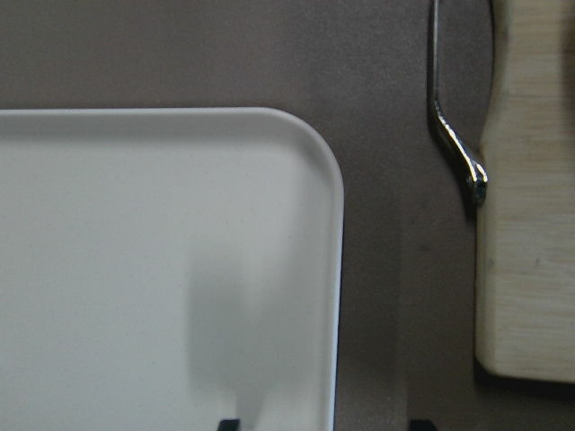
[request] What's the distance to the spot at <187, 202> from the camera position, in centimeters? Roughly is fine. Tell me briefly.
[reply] The depth at the spot at <187, 202> is 17cm.
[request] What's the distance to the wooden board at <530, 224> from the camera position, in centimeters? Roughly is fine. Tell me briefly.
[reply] The depth at the wooden board at <530, 224> is 14cm.
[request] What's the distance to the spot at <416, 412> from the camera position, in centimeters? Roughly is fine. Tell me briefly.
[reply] The depth at the spot at <416, 412> is 15cm.
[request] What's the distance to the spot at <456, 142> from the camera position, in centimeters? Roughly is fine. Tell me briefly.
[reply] The depth at the spot at <456, 142> is 15cm.
